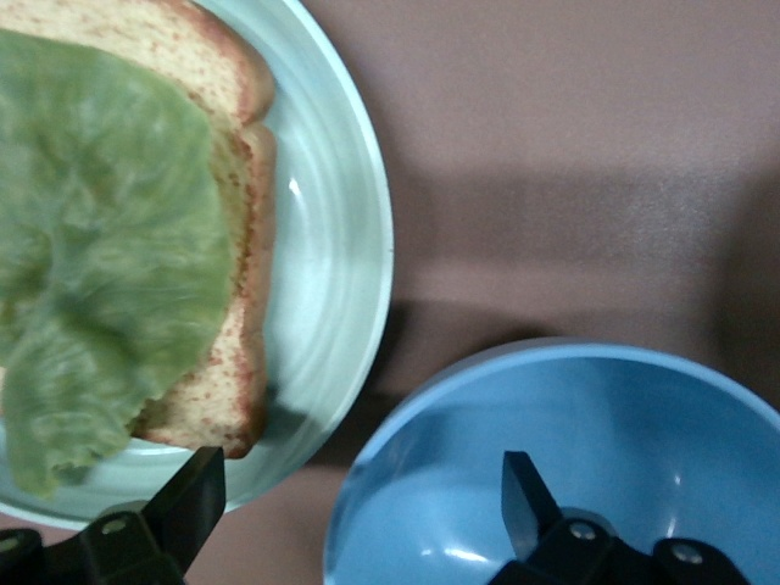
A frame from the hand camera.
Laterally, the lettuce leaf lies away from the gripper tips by 0.071m left.
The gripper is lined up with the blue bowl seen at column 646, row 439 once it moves 0.096m right and 0.015m up.
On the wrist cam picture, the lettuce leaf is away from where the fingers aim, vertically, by 0.081m up.
